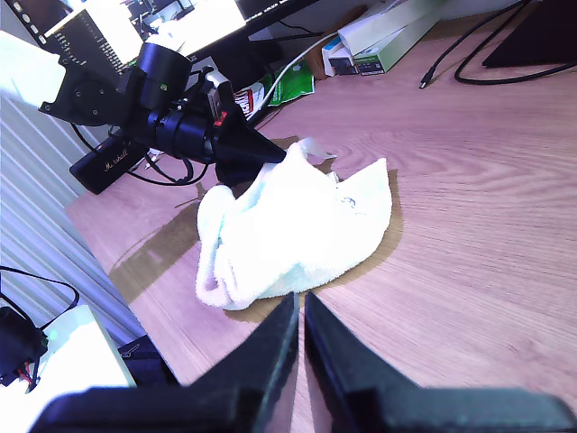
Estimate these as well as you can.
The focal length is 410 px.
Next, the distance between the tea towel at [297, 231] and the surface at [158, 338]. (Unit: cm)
17.9
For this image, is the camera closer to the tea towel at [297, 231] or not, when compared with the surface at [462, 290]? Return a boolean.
false
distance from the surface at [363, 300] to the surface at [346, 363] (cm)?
21.4
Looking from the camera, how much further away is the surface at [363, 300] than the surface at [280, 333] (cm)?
19.5
